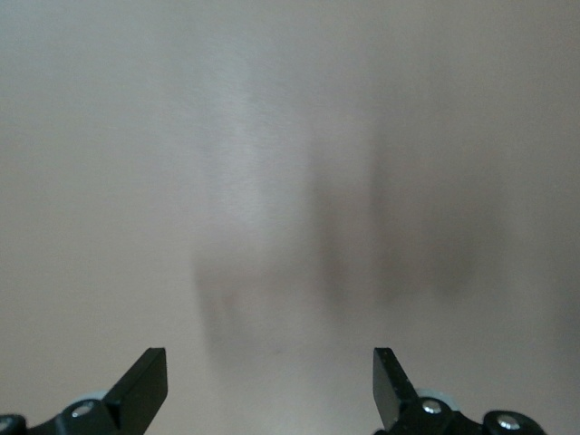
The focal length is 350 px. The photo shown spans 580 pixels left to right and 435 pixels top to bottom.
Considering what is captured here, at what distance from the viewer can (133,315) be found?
0.714 feet

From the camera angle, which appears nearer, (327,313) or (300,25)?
(300,25)

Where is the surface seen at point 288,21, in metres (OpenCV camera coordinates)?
(-0.002, -0.108, 0.188)

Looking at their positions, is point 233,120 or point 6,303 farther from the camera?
point 6,303

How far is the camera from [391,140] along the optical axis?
0.634ft

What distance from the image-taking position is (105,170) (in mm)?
206

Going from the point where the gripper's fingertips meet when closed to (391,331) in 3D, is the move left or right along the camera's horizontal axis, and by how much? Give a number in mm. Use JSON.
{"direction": "right", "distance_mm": 69}

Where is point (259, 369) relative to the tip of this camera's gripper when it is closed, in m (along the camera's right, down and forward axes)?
(-0.010, 0.029, 0.053)

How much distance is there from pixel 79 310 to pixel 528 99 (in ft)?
0.950

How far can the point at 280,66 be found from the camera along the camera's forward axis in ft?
0.629

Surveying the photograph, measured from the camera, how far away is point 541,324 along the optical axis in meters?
0.202

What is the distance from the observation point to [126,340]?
8.67 inches

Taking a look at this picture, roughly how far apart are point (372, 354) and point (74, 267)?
19.0cm

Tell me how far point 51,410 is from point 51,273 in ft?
0.310

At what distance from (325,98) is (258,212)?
0.074m

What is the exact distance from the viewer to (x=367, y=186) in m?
0.198

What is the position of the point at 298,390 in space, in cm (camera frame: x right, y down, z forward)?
(0.4, 10.5, 21.7)

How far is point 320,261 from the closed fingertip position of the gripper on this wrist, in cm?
6.2

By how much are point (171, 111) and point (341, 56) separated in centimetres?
9.9

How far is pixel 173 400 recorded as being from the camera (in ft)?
0.734

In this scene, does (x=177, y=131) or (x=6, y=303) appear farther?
(x=6, y=303)

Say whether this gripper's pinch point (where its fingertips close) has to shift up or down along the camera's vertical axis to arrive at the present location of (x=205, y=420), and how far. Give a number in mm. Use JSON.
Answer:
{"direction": "down", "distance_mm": 66}

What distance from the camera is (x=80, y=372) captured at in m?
0.225

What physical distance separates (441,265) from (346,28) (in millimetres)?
142

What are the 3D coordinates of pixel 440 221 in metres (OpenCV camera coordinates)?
(0.084, 0.000, 0.198)
